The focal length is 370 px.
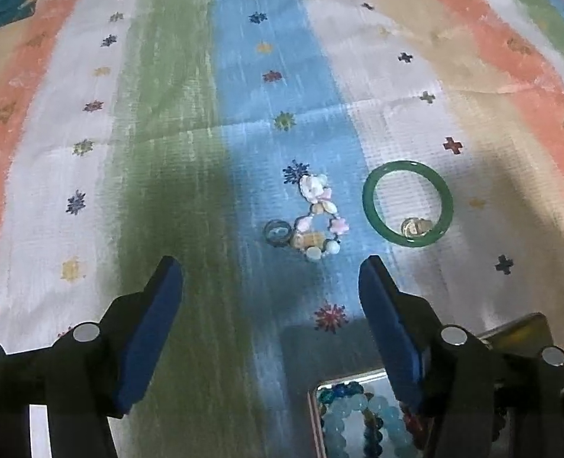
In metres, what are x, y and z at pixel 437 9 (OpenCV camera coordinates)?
(0.216, -0.287, 0.394)

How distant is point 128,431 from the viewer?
198 mm

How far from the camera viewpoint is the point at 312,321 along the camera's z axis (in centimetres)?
23.9

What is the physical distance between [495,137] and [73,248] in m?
0.386

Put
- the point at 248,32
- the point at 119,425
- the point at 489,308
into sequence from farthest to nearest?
the point at 248,32, the point at 489,308, the point at 119,425

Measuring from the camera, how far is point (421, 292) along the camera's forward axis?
24.6 centimetres

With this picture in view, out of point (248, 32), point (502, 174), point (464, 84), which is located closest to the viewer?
point (502, 174)

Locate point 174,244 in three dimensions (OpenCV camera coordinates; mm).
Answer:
(-79, 13, 261)

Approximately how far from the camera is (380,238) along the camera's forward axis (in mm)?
264

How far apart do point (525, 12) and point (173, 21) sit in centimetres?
54.6

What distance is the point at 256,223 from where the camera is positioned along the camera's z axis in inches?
10.64

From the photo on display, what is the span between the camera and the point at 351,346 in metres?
0.231

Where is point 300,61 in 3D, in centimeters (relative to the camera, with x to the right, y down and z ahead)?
(2.0, -17.0, 34.5)

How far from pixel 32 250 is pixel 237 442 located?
218 mm

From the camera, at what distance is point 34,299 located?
235 millimetres

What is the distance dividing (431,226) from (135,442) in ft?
0.852

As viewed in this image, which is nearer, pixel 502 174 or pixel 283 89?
pixel 502 174

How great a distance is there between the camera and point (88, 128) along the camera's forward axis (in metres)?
0.308

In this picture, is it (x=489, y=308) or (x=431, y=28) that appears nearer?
(x=489, y=308)

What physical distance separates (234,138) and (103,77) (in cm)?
18.2

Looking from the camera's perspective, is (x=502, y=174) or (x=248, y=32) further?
(x=248, y=32)

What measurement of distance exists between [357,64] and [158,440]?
37.1 cm

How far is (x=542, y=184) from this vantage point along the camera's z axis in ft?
0.909
